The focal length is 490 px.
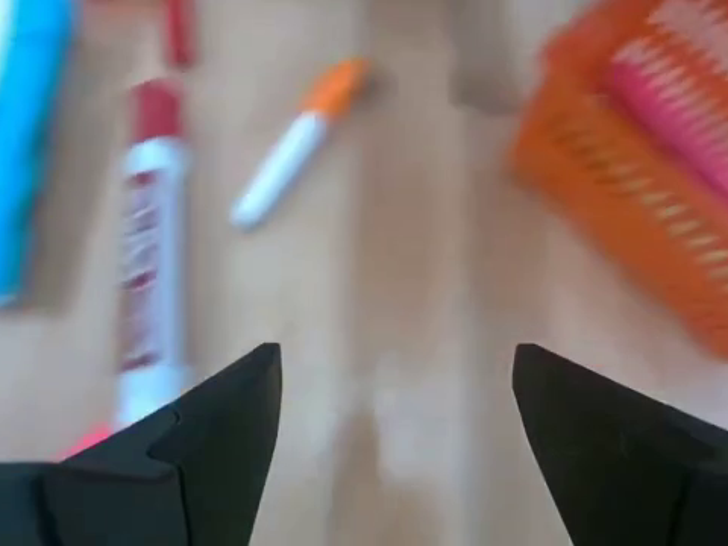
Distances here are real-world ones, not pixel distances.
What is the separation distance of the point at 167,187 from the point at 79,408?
73 mm

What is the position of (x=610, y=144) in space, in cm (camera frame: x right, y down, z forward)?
(8.6, -4.5, 17.3)

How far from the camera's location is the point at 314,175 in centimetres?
19.0

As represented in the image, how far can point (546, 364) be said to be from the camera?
9.3 cm

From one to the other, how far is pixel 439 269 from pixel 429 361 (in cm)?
3.6

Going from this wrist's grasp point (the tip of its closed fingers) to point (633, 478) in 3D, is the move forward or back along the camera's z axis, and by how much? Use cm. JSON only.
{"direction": "back", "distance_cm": 4.1}

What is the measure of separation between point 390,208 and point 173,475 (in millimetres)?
148

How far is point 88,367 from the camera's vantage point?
0.481 feet

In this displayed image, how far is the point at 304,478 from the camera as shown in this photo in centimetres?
15.0

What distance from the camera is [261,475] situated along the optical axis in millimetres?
90

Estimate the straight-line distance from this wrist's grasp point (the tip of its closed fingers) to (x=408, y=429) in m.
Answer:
0.06

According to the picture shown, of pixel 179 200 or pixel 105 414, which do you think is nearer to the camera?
pixel 105 414

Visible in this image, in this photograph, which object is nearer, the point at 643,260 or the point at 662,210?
the point at 662,210

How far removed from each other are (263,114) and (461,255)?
0.315 feet

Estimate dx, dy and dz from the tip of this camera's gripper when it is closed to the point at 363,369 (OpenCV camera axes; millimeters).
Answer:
(-8, 14, 57)

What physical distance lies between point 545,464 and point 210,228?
13.0 centimetres

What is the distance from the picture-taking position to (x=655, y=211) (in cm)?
17.5

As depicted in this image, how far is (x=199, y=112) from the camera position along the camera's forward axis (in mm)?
188

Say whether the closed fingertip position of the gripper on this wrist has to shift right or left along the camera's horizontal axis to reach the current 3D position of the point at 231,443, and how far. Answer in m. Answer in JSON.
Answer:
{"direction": "left", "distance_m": 0.028}

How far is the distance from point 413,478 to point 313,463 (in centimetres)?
3.3

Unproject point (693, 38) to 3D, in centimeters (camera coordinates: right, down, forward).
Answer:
(14.4, -10.3, 21.7)

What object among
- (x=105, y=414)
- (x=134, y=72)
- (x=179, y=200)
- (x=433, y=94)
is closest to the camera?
(x=105, y=414)

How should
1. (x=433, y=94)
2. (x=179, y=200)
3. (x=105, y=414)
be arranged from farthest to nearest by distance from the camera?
(x=433, y=94)
(x=179, y=200)
(x=105, y=414)

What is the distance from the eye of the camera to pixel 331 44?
216 millimetres

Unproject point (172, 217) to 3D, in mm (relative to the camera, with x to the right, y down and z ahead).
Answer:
(-63, -18, 160)

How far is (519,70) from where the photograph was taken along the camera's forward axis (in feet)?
0.78
